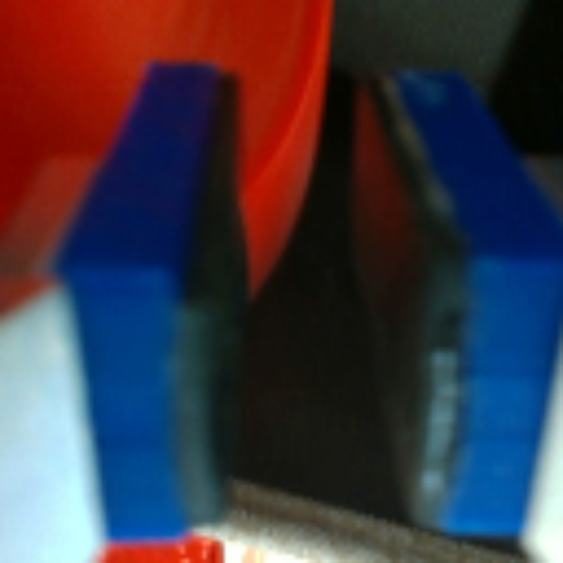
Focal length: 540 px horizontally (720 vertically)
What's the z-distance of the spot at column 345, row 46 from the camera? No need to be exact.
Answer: roughly 264 mm
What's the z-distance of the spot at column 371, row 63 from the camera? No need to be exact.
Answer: roughly 267 mm
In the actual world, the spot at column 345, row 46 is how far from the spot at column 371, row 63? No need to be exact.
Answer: roughly 15 mm
